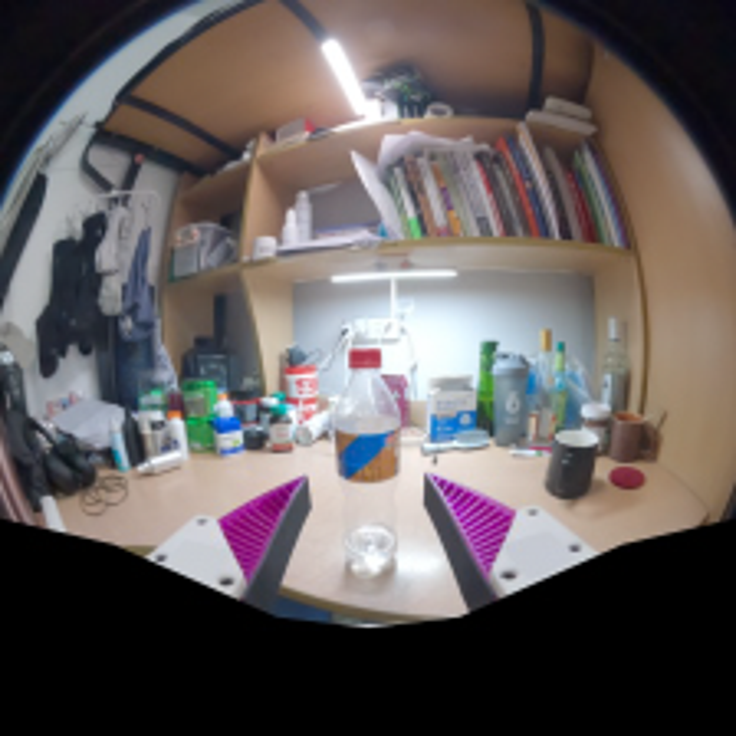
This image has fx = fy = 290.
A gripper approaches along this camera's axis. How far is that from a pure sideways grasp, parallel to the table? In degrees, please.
5°.
